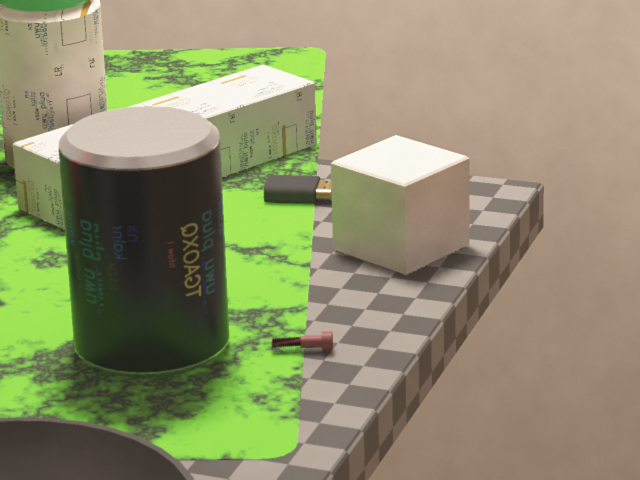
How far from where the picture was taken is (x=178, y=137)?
100.9cm

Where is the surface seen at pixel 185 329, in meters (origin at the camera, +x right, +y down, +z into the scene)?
(-0.062, 0.041, 1.023)

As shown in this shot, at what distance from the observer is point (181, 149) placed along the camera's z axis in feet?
3.266

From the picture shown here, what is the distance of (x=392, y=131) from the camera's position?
1667mm

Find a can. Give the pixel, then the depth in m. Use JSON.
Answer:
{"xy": [145, 240], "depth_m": 1.000}

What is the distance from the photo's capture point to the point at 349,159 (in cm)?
114.4

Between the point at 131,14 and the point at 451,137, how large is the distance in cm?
26.6

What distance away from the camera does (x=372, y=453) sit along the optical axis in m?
0.997

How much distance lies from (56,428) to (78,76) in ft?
1.184

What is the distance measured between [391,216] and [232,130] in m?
0.164

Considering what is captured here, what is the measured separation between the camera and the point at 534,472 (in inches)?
68.42

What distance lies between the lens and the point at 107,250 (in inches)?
39.57

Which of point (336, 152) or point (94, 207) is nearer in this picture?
point (94, 207)

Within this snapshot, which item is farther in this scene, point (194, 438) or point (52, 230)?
point (52, 230)

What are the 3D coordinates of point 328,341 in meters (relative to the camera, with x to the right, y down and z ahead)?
(0.004, 0.048, 1.048)

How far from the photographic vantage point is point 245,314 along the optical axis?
3.586 feet

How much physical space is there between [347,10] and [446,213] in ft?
1.726

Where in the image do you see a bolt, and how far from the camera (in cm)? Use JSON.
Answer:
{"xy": [306, 341], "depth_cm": 104.9}

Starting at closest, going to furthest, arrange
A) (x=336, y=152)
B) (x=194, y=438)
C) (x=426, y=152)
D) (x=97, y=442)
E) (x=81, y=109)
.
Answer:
(x=97, y=442) < (x=194, y=438) < (x=426, y=152) < (x=81, y=109) < (x=336, y=152)
